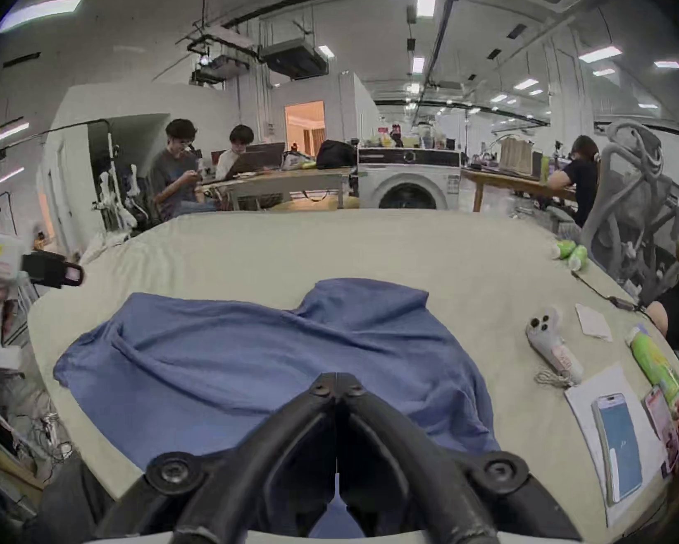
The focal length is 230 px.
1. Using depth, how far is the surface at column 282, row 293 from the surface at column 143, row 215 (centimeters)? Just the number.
318.8
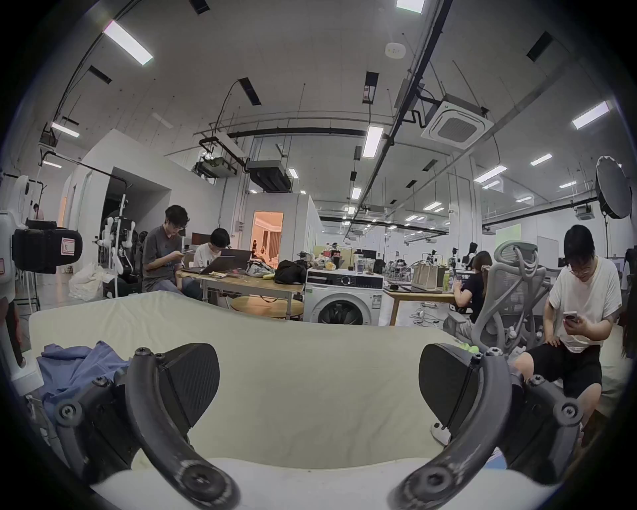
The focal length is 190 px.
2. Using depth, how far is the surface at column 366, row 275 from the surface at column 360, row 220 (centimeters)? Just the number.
726.7
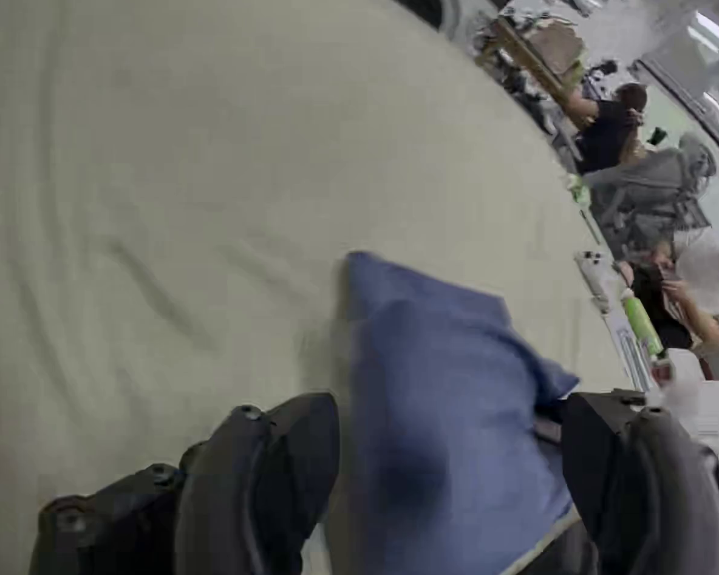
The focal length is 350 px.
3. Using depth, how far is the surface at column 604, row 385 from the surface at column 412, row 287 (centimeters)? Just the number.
35.6
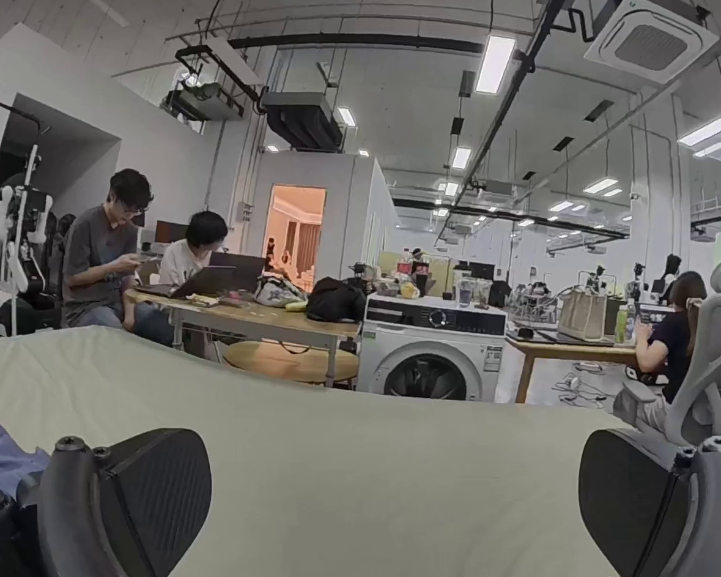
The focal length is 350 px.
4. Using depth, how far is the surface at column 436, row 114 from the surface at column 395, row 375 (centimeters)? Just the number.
778.5
